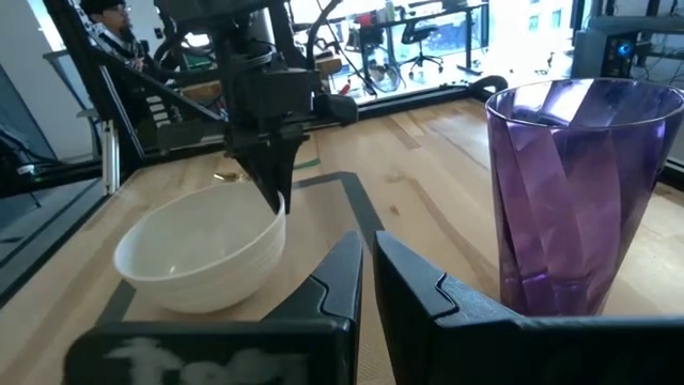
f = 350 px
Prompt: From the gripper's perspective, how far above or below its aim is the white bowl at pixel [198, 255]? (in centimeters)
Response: Down by 13.1 centimetres

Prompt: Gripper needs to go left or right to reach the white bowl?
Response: Left

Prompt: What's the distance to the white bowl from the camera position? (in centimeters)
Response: 35.5 centimetres

